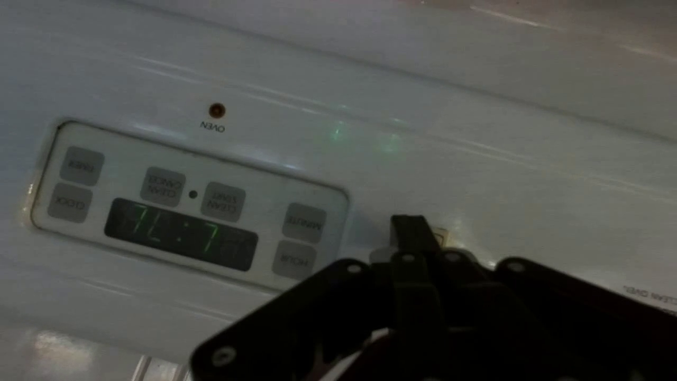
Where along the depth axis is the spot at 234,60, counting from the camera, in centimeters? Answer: 19.0
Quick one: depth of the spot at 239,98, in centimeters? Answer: 18.7
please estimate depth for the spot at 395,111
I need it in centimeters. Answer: 18.9
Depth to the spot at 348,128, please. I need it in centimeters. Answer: 18.7
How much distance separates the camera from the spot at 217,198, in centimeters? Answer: 18.4
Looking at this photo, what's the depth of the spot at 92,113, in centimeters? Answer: 18.5
